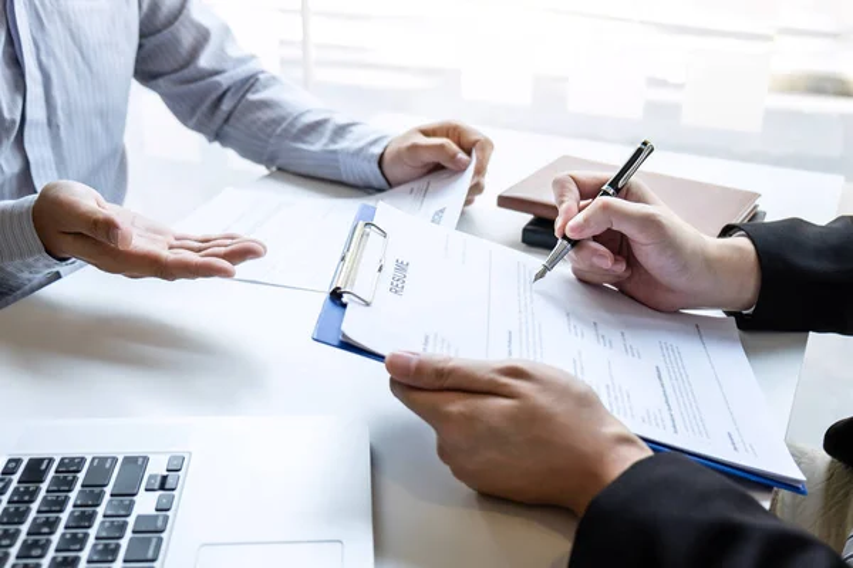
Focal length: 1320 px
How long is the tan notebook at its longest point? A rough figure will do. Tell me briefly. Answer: Around 20 cm, longest side.
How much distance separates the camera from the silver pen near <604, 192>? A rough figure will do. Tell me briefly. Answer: Depth: 92 cm.
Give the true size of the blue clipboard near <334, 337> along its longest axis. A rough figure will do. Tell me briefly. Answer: It comes to about 29 cm.
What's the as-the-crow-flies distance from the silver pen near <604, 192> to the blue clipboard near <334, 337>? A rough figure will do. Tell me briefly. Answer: Best guess: 27 cm.
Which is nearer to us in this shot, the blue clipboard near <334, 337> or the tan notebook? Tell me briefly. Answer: The blue clipboard is closer to the camera.
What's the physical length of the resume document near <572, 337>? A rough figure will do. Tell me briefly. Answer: I make the resume document near <572, 337> about 30 cm.
